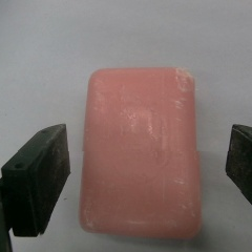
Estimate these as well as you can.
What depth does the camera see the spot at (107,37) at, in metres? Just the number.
0.15
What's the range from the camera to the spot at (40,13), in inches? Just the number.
6
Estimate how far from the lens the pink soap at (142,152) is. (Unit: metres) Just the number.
0.10
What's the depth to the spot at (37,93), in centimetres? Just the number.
15
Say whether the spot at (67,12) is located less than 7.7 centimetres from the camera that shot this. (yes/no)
No
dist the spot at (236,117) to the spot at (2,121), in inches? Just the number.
6
